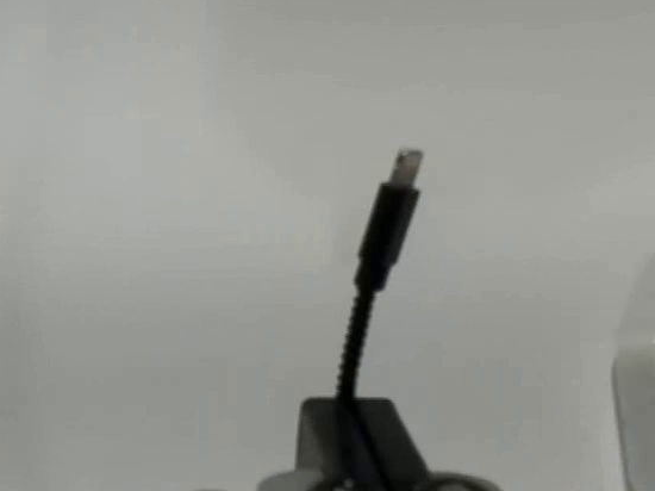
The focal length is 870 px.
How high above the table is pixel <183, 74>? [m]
0.000 m
